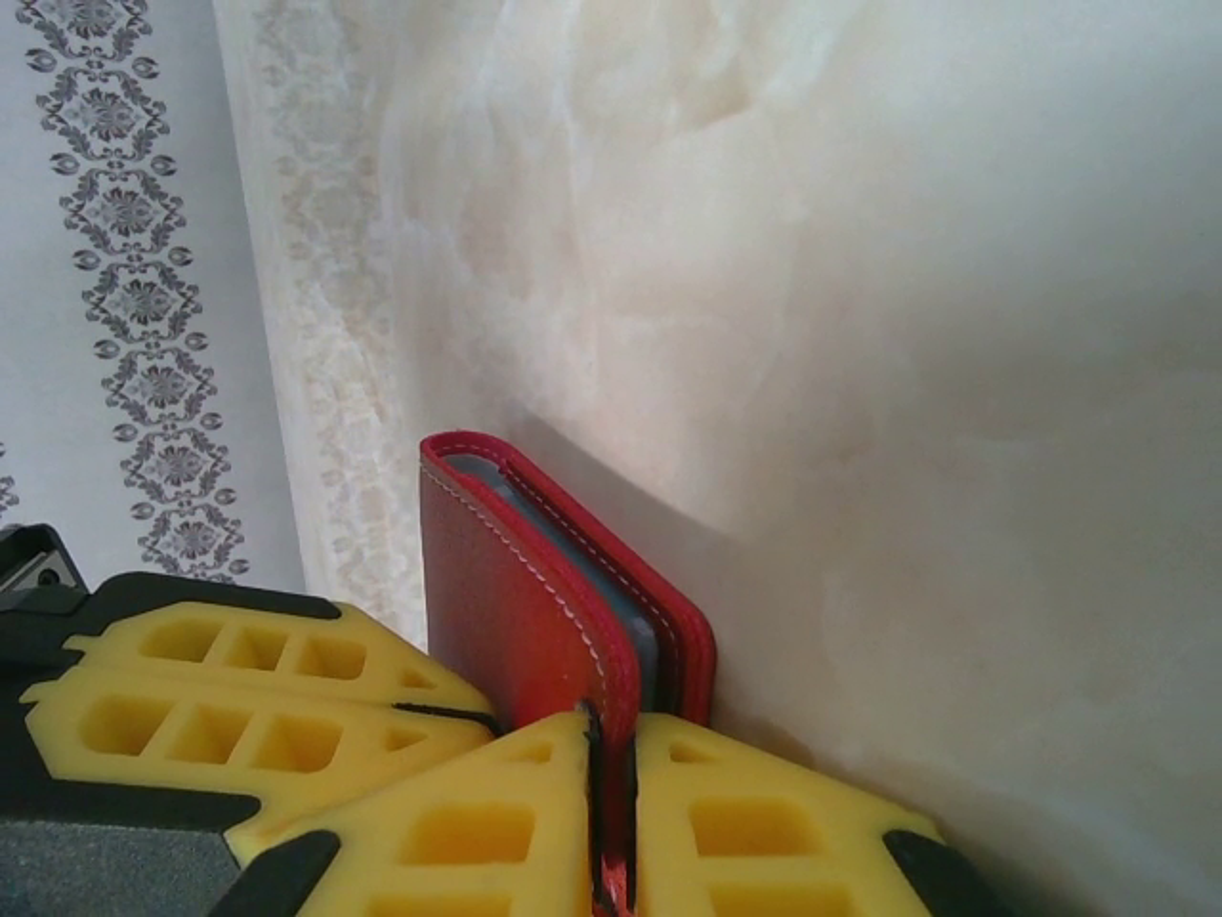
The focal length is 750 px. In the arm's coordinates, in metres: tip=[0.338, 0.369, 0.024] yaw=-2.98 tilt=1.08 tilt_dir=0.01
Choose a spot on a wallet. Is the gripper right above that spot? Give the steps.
Wallet: pixel (548, 612)
Going straight down, the gripper lands at: (695, 721)
Gap right in the picture ≈ -0.012 m
Gap up in the picture ≈ 0.014 m
Picture right, in the arm's axes = (cos(yaw), sin(yaw)) = (cos(-2.98), sin(-2.98)) = (-0.987, -0.161)
Picture up, in the arm's axes = (-sin(yaw), cos(yaw)) = (0.161, -0.987)
Move = gap right × picture right + gap up × picture up = -0.012 × (-0.987, -0.161) + 0.014 × (0.161, -0.987) = (0.014, -0.012) m
New position = tip + move = (0.338, 0.369) + (0.014, -0.012) = (0.352, 0.357) m
Distance to move = √(0.014² + (-0.012)²) = 0.018 m
Lined up (within 0.02 m)? 0.018 < 0.02, so yes
